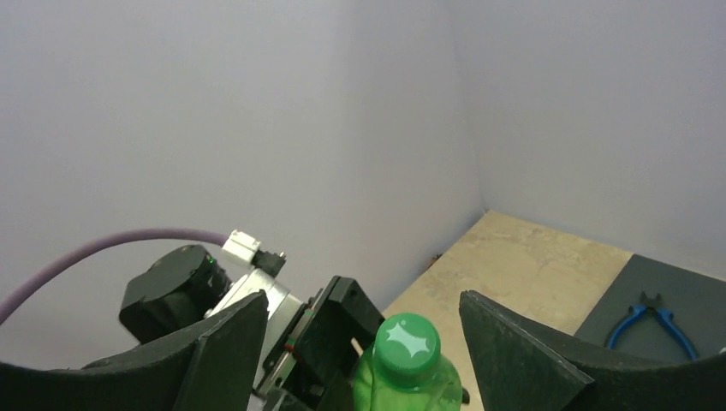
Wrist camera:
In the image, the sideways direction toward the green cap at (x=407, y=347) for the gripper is right.
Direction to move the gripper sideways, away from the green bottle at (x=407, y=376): left.
